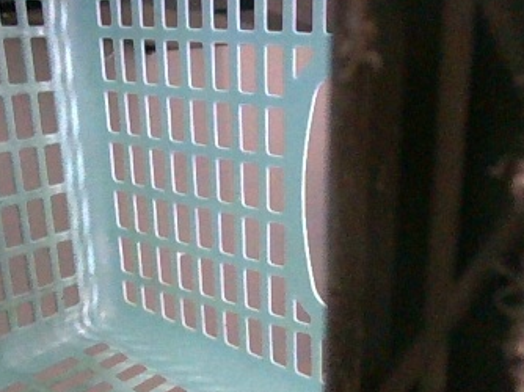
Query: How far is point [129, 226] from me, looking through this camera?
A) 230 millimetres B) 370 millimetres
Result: B
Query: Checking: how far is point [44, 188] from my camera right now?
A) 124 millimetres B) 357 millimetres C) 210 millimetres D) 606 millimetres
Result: B
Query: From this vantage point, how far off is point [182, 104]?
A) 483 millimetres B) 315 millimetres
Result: B
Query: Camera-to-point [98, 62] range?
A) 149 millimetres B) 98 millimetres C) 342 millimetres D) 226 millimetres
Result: C
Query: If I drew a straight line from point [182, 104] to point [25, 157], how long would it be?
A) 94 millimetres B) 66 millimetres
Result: A
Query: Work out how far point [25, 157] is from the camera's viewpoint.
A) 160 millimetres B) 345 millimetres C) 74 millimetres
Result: B
